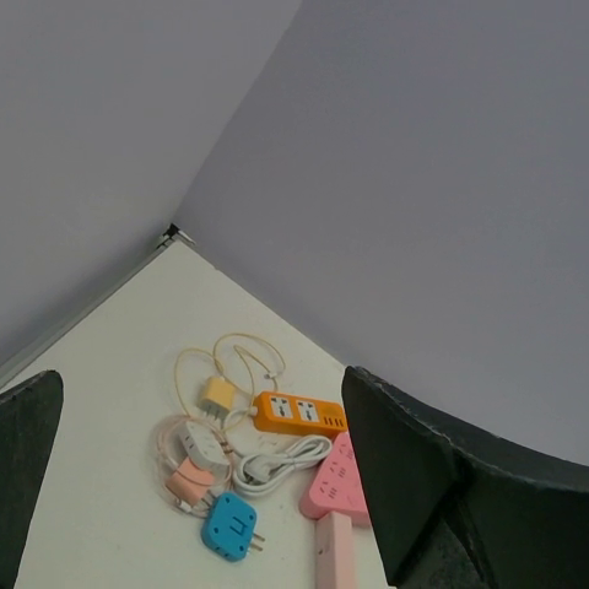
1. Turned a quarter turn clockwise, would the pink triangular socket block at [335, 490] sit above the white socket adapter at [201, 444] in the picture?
No
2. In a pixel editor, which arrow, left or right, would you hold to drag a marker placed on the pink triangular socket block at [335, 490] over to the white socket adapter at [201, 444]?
Left
